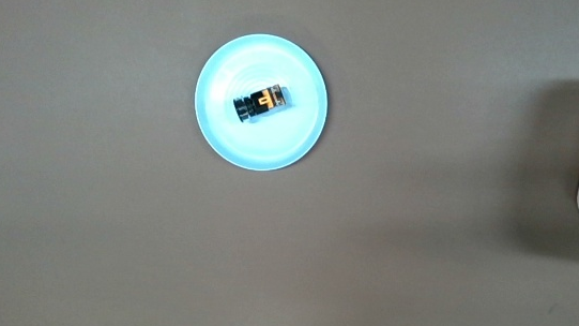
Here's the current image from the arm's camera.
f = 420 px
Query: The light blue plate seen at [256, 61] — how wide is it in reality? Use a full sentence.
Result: The light blue plate seen at [256, 61] measures 185 millimeters across.
